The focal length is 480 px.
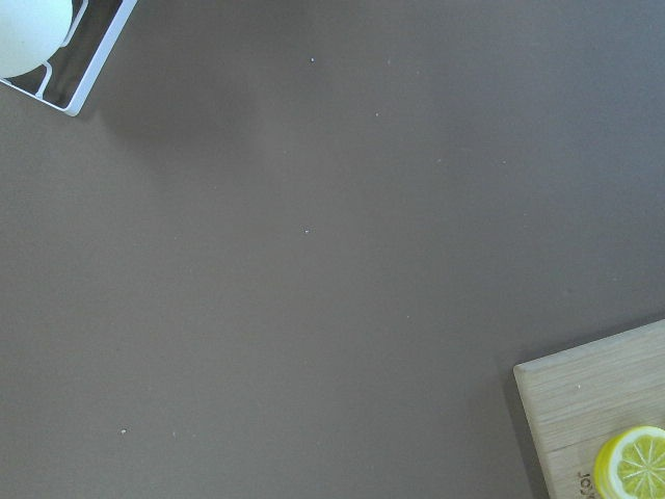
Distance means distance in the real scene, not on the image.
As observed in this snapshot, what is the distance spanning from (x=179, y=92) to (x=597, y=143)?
1.094 feet

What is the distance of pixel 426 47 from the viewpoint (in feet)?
1.258

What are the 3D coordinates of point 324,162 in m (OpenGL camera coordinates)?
(-0.007, 0.070, -0.379)

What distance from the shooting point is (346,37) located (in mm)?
382

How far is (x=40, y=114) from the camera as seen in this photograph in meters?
0.377

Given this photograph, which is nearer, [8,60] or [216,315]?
[8,60]

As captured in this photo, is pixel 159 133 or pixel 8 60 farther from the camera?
pixel 159 133

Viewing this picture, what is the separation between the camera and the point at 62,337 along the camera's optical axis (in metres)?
0.372

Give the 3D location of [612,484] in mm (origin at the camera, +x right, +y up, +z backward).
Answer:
(195, -163, -336)

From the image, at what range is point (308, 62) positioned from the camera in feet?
1.251

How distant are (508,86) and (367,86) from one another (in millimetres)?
112

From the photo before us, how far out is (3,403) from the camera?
37.0cm

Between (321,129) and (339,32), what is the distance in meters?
0.078

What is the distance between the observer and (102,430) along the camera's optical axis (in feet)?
1.215

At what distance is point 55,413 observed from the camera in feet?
1.215

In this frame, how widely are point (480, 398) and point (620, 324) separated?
125 mm

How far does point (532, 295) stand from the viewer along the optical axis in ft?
1.244

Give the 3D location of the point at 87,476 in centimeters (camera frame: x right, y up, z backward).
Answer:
(-18.8, -17.2, -36.9)

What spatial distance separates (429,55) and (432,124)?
0.180 feet

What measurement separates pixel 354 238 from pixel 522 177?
0.462ft
